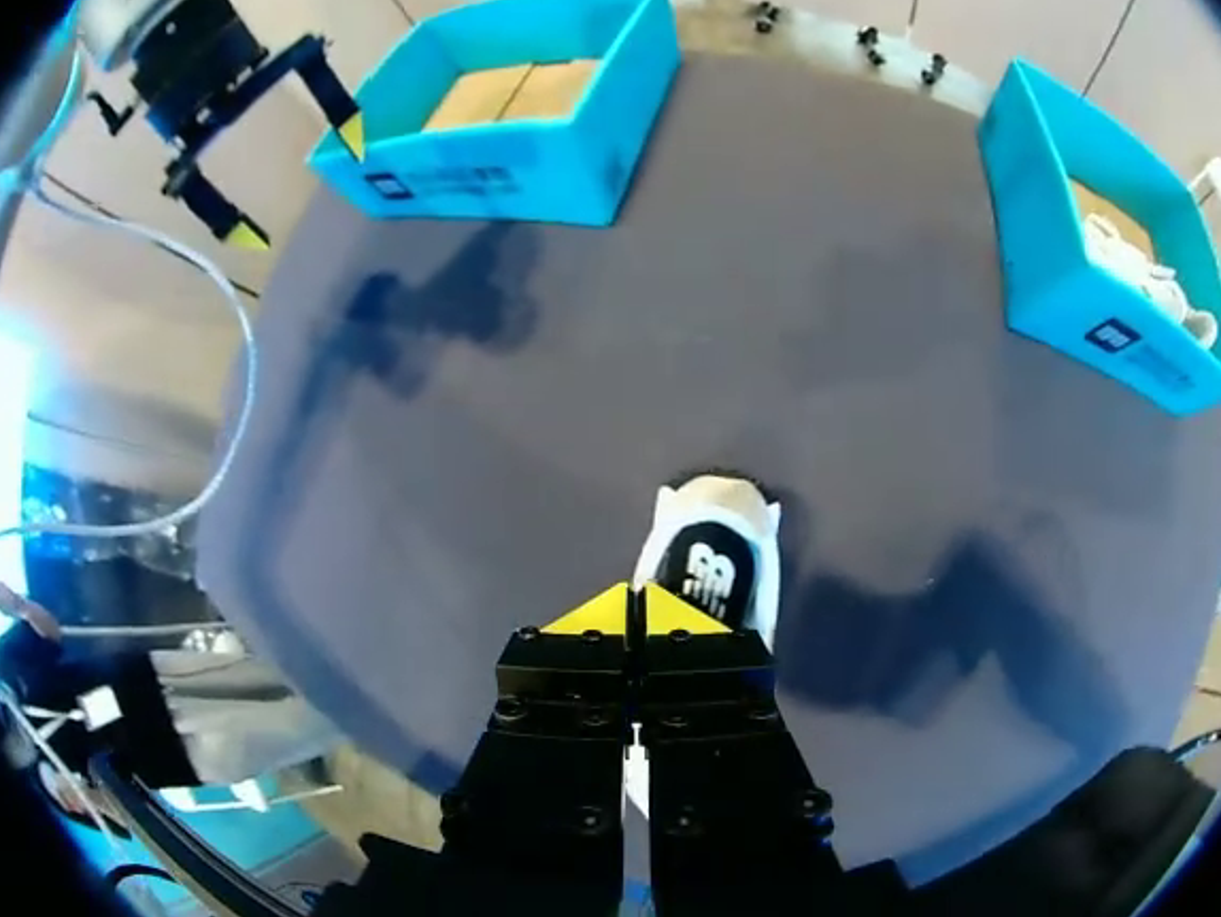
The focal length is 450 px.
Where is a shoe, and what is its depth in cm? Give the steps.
Location: (709, 552)
Edges: (650, 532), (779, 571)
Size in the image = √((779 - 650)² + (571 - 532)²) = 135 px
Physical size ≈ 8.2 cm
Depth = focal length × physical size / size in the image = 450 × 8.2 / 135 = 27.3 cm
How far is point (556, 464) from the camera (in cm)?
37.5
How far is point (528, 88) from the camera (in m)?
0.480
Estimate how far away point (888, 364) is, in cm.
34.0
